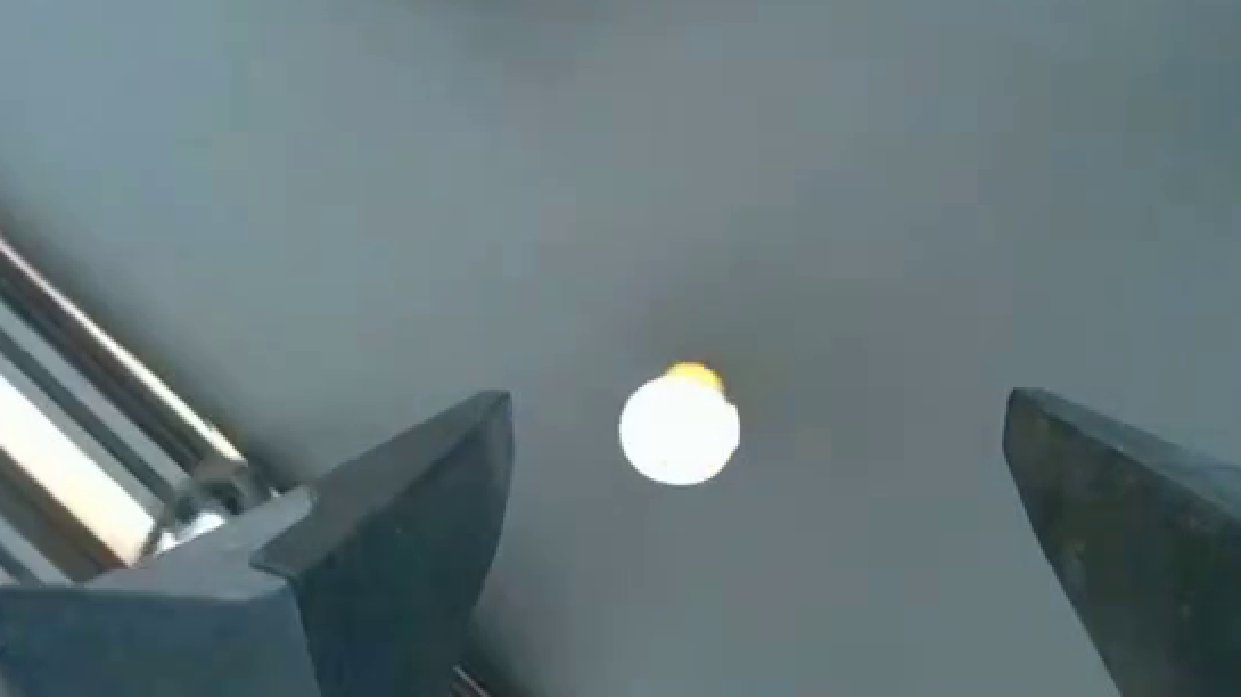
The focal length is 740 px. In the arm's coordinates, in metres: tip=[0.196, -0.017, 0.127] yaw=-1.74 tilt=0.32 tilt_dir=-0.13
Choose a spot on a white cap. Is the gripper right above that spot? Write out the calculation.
White cap: pixel (681, 431)
Where the gripper would land: (729, 336)
Error right in the picture ≈ -0.014 m
Error up in the picture ≈ -0.019 m
Picture right, in the arm's axes = (cos(yaw), sin(yaw)) = (cos(-1.74), sin(-1.74)) = (-0.168, -0.986)
Picture up, in the arm's axes = (-sin(yaw), cos(yaw)) = (0.986, -0.168)
Move = error right · picture right + error up · picture up = -0.014 · (-0.168, -0.986) + (-0.019) · (0.986, -0.168) = (-0.016, 0.017) m
Target = tip + move = (0.196, -0.017) + (-0.016, 0.017) = (0.180, 0.000) m
Length of the move = √((-0.016)² + 0.017²) = 0.023 m
Lined up (within 0.02 m)? 0.023 ≥ 0.02, so no
